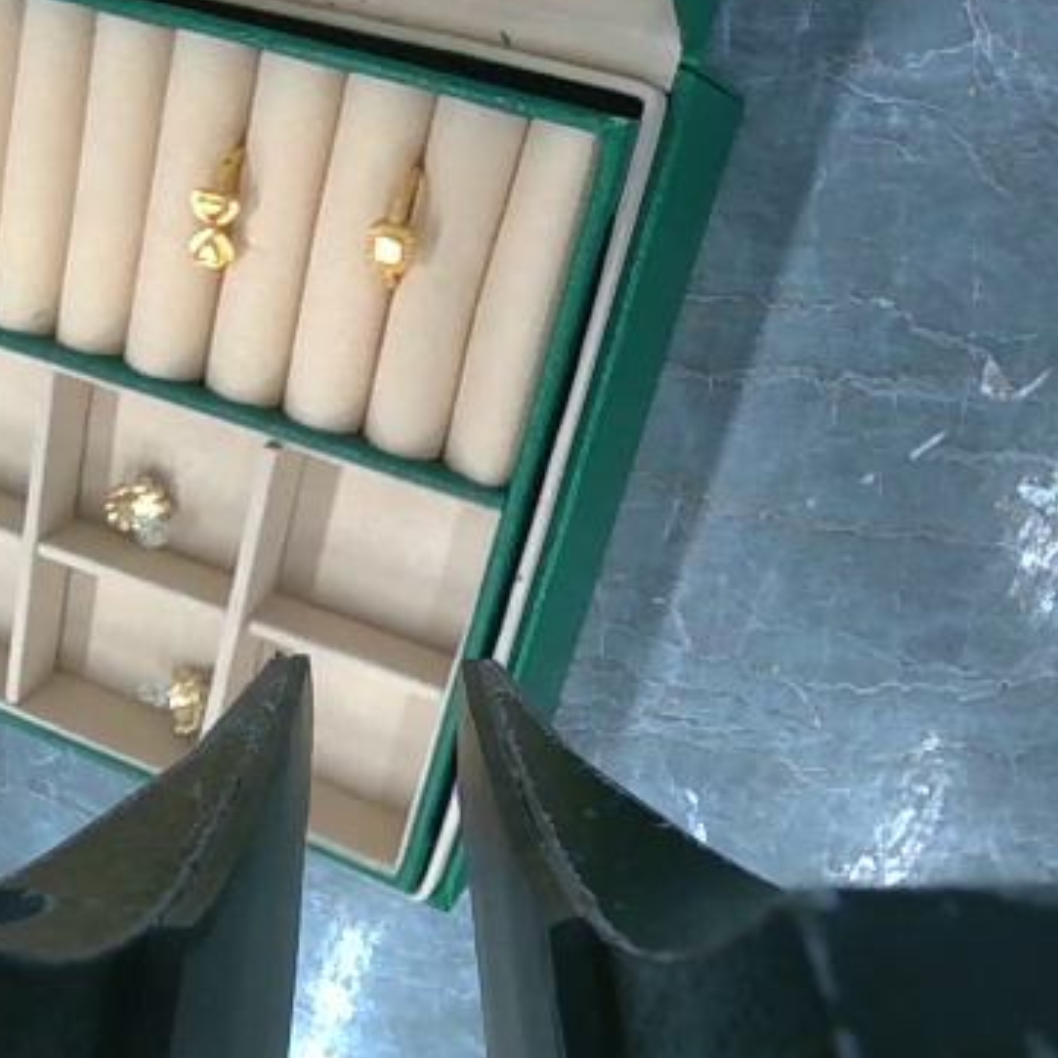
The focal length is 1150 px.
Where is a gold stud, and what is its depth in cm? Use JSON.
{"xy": [212, 203], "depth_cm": 21.9}
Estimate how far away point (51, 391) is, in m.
0.244
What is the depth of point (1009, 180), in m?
0.220
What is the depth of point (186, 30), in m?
0.210
